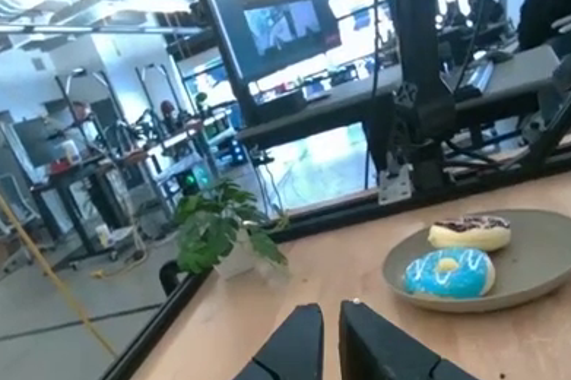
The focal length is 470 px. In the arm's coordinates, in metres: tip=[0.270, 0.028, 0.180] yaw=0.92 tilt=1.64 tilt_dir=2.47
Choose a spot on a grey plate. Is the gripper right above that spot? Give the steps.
Grey plate: at (548, 256)
Spot straight below the gripper: below the picture
Gap right in the picture ≈ 0.199 m
Gap up in the picture ≈ 0.324 m
Picture right, in the arm's axes = (cos(yaw), sin(yaw)) = (cos(0.92), sin(0.92)) = (0.606, 0.796)
Picture up, in the arm's axes = (-sin(yaw), cos(yaw)) = (-0.796, 0.606)
Move = gap right × picture right + gap up × picture up = 0.199 × (0.606, 0.796) + 0.324 × (-0.796, 0.606) = (-0.137, 0.355) m
Target = tip + move = (0.270, 0.028) + (-0.137, 0.355) = (0.133, 0.383) m
Distance to move = √((-0.137)² + 0.355²) = 0.381 m
Lined up (within 0.02 m)? 0.381 ≥ 0.02, so no
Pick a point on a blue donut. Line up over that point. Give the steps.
Blue donut: at (450, 274)
Spot straight below the gripper: below the picture
Gap right in the picture ≈ 0.104 m
Gap up in the picture ≈ 0.313 m
Picture right, in the arm's axes = (cos(yaw), sin(yaw)) = (cos(0.92), sin(0.92)) = (0.606, 0.796)
Picture up, in the arm's axes = (-sin(yaw), cos(yaw)) = (-0.796, 0.606)
Move = gap right × picture right + gap up × picture up = 0.104 × (0.606, 0.796) + 0.313 × (-0.796, 0.606) = (-0.186, 0.272) m
Target = tip + move = (0.270, 0.028) + (-0.186, 0.272) = (0.084, 0.300) m
Distance to move = √((-0.186)² + 0.272²) = 0.330 m
Lined up before moving (within 0.02 m)? 0.330 ≥ 0.02, so no
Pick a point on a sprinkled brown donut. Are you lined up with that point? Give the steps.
Sprinkled brown donut: at (470, 233)
Spot straight below the gripper: below the picture
Gap right in the picture ≈ 0.147 m
Gap up in the picture ≈ 0.370 m
Picture right, in the arm's axes = (cos(yaw), sin(yaw)) = (cos(0.92), sin(0.92)) = (0.606, 0.796)
Picture up, in the arm's axes = (-sin(yaw), cos(yaw)) = (-0.796, 0.606)
Move = gap right × picture right + gap up × picture up = 0.147 × (0.606, 0.796) + 0.370 × (-0.796, 0.606) = (-0.205, 0.341) m
Target = tip + move = (0.270, 0.028) + (-0.205, 0.341) = (0.065, 0.369) m
Distance to move = √((-0.205)² + 0.341²) = 0.398 m
Lined up (within 0.02 m)? 0.398 ≥ 0.02, so no
